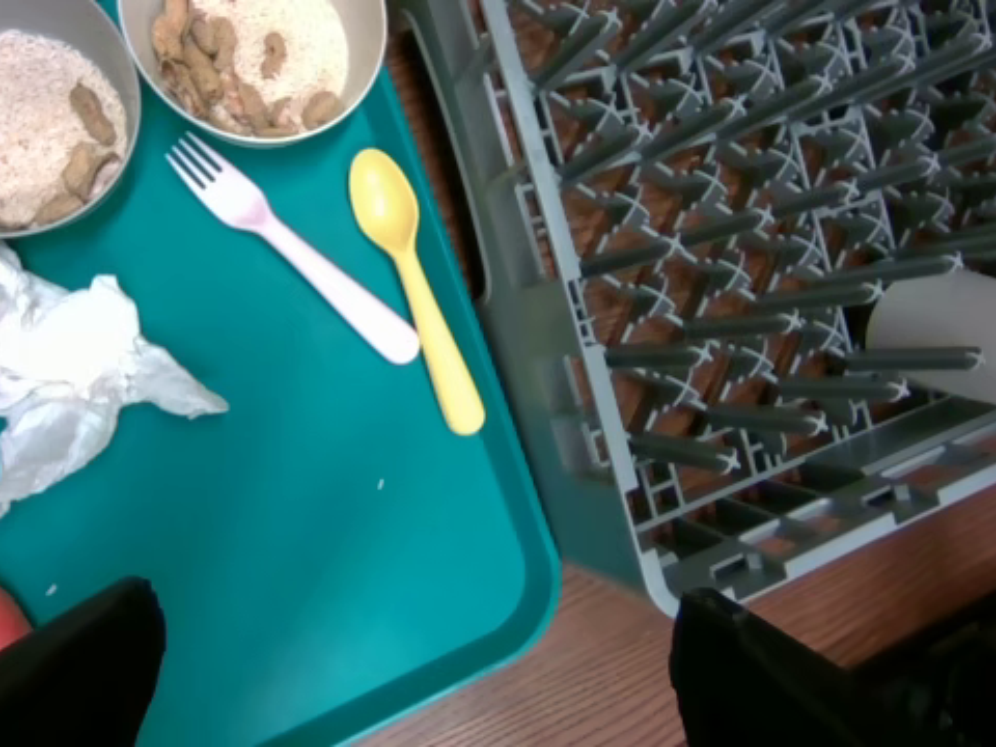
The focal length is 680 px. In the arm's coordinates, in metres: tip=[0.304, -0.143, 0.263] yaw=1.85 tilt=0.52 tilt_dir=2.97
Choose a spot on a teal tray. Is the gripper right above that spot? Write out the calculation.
Teal tray: at (355, 588)
Where the gripper would land: (293, 442)
Error right in the picture: about 0.034 m
Error up in the picture: about -0.078 m
Picture right, in the arm's axes = (cos(yaw), sin(yaw)) = (cos(1.85), sin(1.85)) = (-0.276, 0.961)
Picture up, in the arm's axes = (-sin(yaw), cos(yaw)) = (-0.961, -0.276)
Move = error right * picture right + error up * picture up = 0.034 * (-0.276, 0.961) + (-0.078) * (-0.961, -0.276) = (0.066, 0.054) m
Target = tip + move = (0.304, -0.143) + (0.066, 0.054) = (0.370, -0.089) m
Length of the move = sqrt(0.066^2 + 0.054^2) = 0.085 m
Lined up (within 0.02 m)? 0.085 >= 0.02, so no
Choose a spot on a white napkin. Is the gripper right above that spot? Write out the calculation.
White napkin: at (73, 366)
Where the gripper would land: (293, 442)
Error right in the picture: about -0.101 m
Error up in the picture: about 0.039 m
Picture right, in the arm's axes = (cos(yaw), sin(yaw)) = (cos(1.85), sin(1.85)) = (-0.276, 0.961)
Picture up, in the arm's axes = (-sin(yaw), cos(yaw)) = (-0.961, -0.276)
Move = error right * picture right + error up * picture up = -0.101 * (-0.276, 0.961) + 0.039 * (-0.961, -0.276) = (-0.010, -0.108) m
Target = tip + move = (0.304, -0.143) + (-0.010, -0.108) = (0.294, -0.251) m
Length of the move = sqrt((-0.010)^2 + (-0.108)^2) = 0.108 m
Lined up (within 0.02 m)? 0.108 >= 0.02, so no
